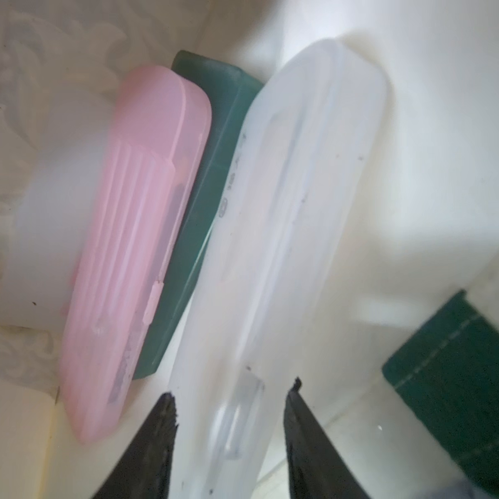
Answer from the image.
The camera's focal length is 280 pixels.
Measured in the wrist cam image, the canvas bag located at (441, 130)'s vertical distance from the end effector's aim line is 79 mm up.
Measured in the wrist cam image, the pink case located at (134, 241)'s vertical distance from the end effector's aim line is 17 mm up.
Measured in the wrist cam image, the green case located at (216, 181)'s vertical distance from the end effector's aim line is 48 mm up.
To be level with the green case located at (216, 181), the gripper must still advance 95 mm.
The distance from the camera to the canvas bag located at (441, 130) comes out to 96 mm.
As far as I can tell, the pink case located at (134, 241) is 164 mm from the camera.
